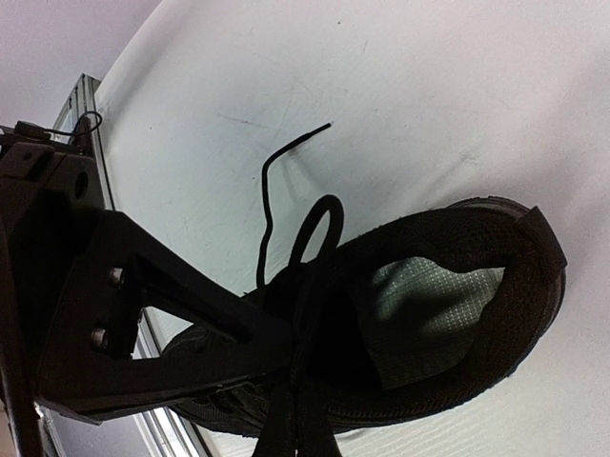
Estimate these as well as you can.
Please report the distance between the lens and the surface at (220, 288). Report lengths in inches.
4.3 in.

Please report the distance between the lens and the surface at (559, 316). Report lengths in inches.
5.6 in.

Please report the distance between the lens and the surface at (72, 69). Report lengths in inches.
17.6 in.

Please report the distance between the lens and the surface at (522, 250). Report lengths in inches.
2.8 in.

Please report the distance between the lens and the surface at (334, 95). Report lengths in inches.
9.2 in.

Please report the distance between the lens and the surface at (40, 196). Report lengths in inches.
2.7 in.

